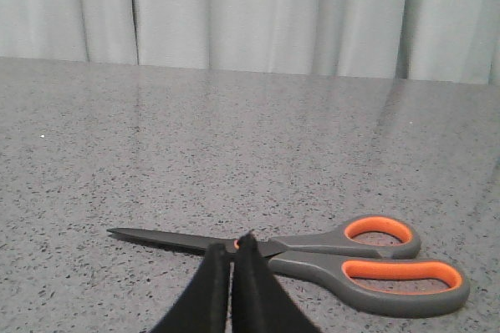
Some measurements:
How far is the whole scissors at (316, 252) from the end of the gripper fingers in mm? 134
